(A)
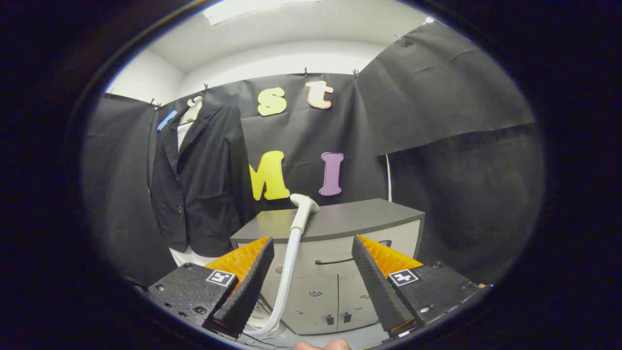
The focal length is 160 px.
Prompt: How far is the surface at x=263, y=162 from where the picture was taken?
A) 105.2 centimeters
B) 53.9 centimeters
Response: A) 105.2 centimeters

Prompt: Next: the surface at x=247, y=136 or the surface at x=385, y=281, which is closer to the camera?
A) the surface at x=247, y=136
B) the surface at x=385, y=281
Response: B) the surface at x=385, y=281

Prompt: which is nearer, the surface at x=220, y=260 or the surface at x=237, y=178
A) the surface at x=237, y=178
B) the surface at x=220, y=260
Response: B) the surface at x=220, y=260

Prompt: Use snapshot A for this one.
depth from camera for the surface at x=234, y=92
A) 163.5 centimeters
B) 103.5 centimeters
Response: B) 103.5 centimeters

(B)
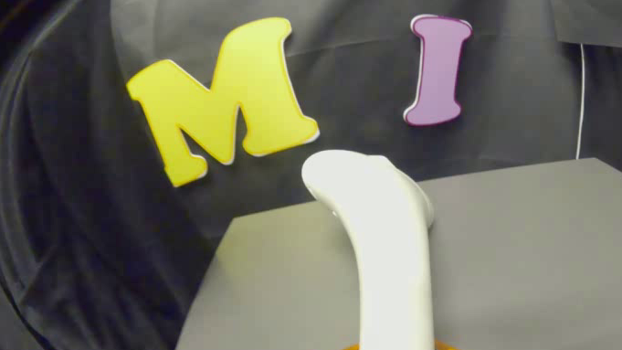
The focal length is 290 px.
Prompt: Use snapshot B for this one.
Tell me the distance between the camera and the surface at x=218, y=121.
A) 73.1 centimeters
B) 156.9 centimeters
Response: A) 73.1 centimeters

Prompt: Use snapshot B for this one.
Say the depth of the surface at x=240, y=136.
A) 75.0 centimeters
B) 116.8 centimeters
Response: A) 75.0 centimeters

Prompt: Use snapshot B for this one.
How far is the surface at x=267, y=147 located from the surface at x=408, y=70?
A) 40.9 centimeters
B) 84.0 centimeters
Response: A) 40.9 centimeters

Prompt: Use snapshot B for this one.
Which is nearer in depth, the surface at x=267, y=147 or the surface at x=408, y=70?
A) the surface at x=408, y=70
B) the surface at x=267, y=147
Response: A) the surface at x=408, y=70

